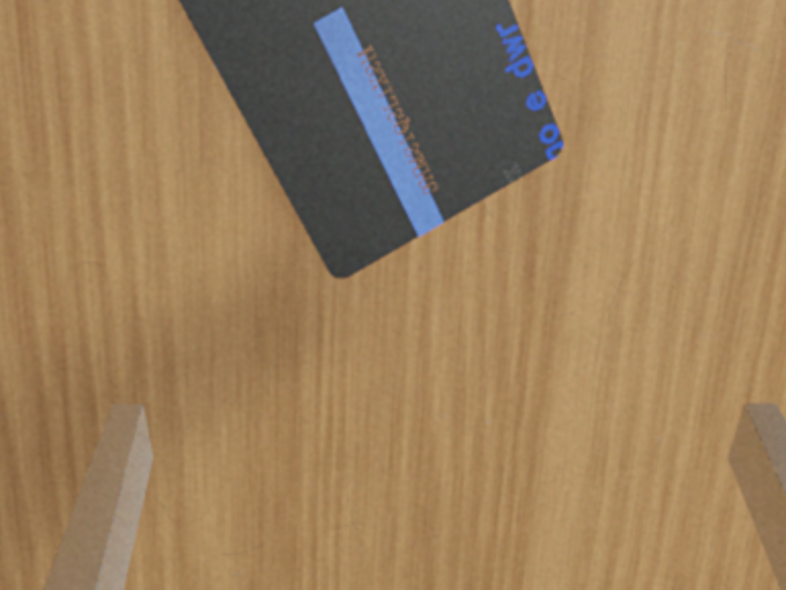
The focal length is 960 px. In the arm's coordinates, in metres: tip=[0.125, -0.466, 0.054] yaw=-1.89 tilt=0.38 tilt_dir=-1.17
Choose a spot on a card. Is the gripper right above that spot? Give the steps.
Card: at (352, 33)
Spot straight below the gripper: (316, 246)
Gap right in the image ≈ 0.008 m
Gap up in the image ≈ 0.040 m
Image right, in the arm's axes = (cos(yaw), sin(yaw)) = (cos(-1.89), sin(-1.89)) = (-0.314, -0.949)
Image up, in the arm's axes = (-sin(yaw), cos(yaw)) = (0.949, -0.314)
Move = gap right · image right + gap up · image up = 0.008 · (-0.314, -0.949) + 0.040 · (0.949, -0.314) = (0.035, -0.020) m
Goal = tip + move = (0.125, -0.466) + (0.035, -0.020) = (0.160, -0.486) m
Length of the move = √(0.035² + (-0.020)²) = 0.040 m
Lined up (within 0.02 m)? 0.040 ≥ 0.02, so no
